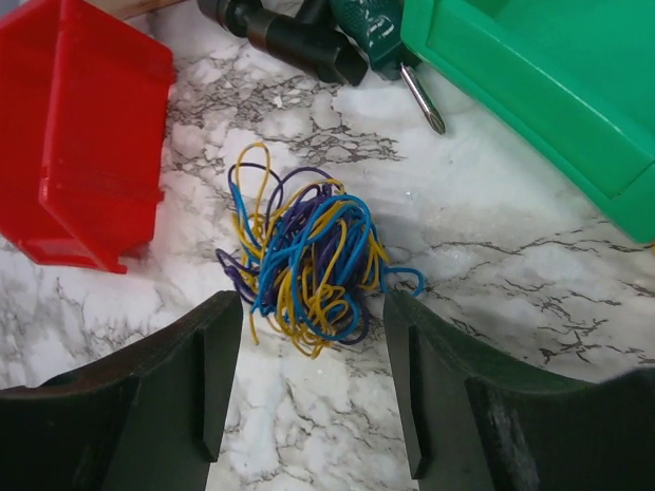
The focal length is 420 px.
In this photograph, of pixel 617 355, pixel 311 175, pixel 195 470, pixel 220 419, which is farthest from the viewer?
pixel 311 175

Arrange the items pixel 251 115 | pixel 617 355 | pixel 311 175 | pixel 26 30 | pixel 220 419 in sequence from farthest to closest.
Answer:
pixel 26 30 → pixel 251 115 → pixel 311 175 → pixel 617 355 → pixel 220 419

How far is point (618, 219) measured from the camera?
0.125m

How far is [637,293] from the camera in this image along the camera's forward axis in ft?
0.477

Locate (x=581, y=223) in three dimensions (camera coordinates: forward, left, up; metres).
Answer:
(0.157, -0.097, 0.008)

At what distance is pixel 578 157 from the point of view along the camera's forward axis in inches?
5.04

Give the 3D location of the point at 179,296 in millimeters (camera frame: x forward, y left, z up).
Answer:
(281, 101, -34)

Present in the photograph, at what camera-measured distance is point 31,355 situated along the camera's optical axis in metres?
0.391

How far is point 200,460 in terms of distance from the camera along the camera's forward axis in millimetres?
101

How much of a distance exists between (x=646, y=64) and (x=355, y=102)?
0.403 feet

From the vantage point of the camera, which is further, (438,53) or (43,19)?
(43,19)

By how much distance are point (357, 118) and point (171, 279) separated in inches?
6.62

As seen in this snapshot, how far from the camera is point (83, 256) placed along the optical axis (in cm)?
29.4

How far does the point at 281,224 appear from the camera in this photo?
181 millimetres

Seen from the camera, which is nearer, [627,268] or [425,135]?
[627,268]

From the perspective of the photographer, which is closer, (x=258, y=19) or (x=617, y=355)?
(x=617, y=355)

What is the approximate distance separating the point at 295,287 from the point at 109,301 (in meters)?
0.229

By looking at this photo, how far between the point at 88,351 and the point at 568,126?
36.4 centimetres

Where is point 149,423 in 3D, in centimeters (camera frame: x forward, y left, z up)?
(7.4, 3.2, -3.2)

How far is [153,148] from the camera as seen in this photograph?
11.78 inches

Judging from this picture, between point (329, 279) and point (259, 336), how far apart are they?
0.293 feet

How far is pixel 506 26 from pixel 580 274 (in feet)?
0.353

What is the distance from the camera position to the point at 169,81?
0.304 m
